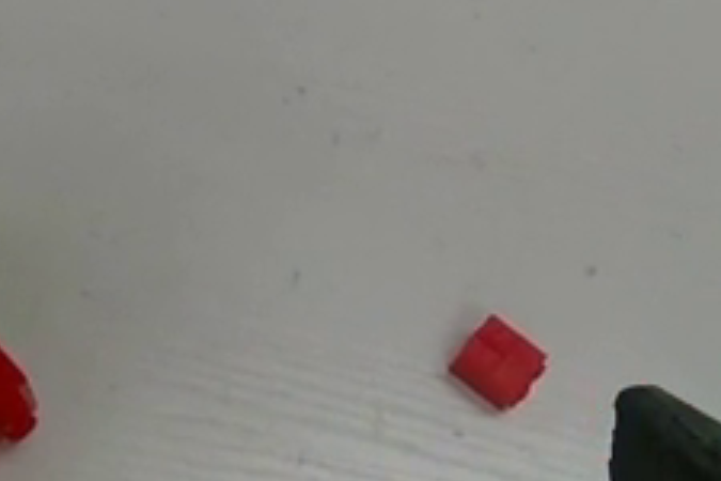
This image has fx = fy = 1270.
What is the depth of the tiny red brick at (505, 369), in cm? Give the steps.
Physical size: about 2.2 cm
Opposite edges: (466, 340), (532, 390)
Size in pixels = sqrt((532 - 466)^2 + (390 - 340)^2) = 83 px
Depth = focal length * physical size / size in pixels = 1270 * 2.2 / 83 = 33.7 cm
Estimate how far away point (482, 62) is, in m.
0.39
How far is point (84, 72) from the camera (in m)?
0.38
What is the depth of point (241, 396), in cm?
34.8
